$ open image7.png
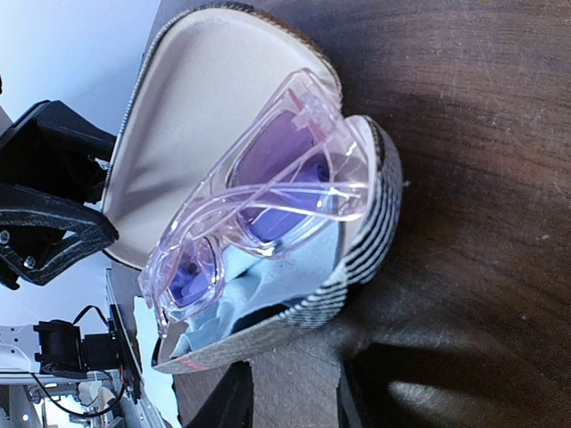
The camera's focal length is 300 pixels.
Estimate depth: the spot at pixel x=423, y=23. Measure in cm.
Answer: 7.8 centimeters
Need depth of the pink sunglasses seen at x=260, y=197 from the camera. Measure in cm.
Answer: 8.4 centimeters
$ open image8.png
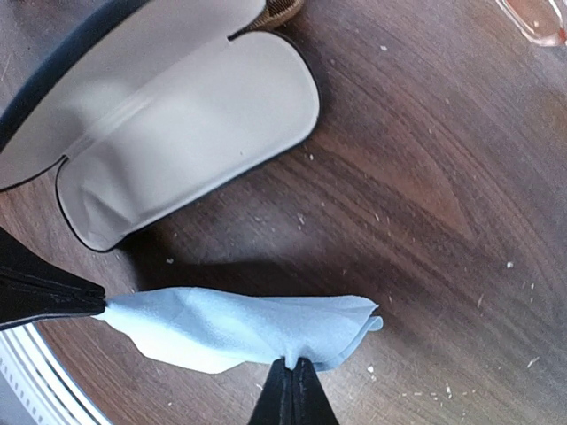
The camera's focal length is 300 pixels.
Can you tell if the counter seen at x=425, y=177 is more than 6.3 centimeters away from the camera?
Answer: Yes
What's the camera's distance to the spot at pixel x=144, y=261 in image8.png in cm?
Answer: 15.8 centimeters
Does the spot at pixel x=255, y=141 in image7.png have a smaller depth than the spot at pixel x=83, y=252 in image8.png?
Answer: Yes
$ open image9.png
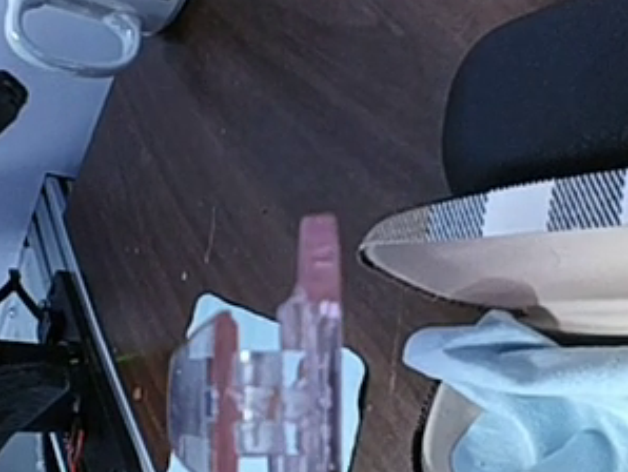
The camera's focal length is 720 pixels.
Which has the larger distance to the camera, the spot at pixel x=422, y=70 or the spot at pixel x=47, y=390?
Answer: The spot at pixel x=422, y=70
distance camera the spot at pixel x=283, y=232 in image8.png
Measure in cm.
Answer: 14.5 centimeters
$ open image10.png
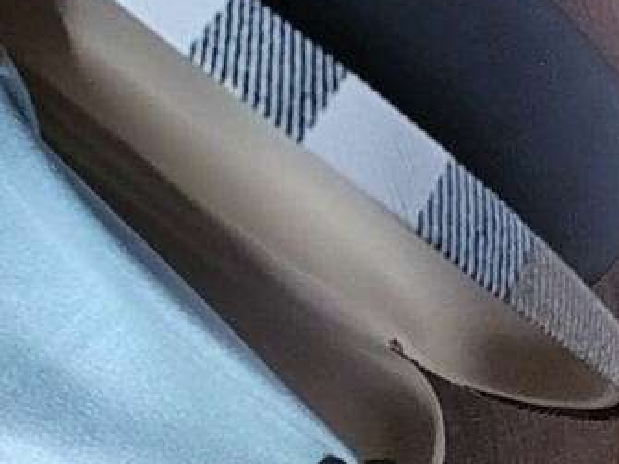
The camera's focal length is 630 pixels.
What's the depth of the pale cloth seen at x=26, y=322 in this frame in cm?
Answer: 10.4 centimeters
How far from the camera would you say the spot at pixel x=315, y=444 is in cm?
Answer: 10.1 centimeters
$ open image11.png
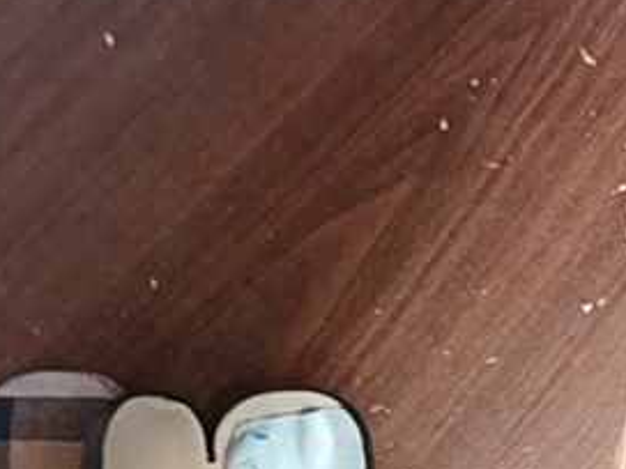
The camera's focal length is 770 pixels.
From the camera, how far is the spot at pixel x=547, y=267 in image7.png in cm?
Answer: 5.2 centimeters
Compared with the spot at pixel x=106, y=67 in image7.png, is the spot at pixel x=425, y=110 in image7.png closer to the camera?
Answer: Yes
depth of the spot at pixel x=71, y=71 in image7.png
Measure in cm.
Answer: 41.8 centimeters
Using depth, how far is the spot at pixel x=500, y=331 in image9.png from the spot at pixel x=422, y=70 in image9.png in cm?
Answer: 11.6 centimeters
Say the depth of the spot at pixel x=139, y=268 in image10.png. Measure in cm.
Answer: 10.0 centimeters
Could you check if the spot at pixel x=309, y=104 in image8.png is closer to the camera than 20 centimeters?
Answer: Yes
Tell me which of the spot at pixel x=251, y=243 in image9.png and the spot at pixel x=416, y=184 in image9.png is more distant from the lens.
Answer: The spot at pixel x=251, y=243 in image9.png
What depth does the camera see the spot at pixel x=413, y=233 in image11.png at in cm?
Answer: 29.3 centimeters
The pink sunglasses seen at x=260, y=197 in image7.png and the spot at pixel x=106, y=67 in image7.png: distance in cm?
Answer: 56.8 centimeters
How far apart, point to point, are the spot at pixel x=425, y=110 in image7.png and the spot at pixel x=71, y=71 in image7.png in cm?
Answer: 60.5 centimeters
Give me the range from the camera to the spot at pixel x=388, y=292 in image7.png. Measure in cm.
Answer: 8.6 centimeters
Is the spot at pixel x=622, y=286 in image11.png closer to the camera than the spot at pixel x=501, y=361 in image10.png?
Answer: No
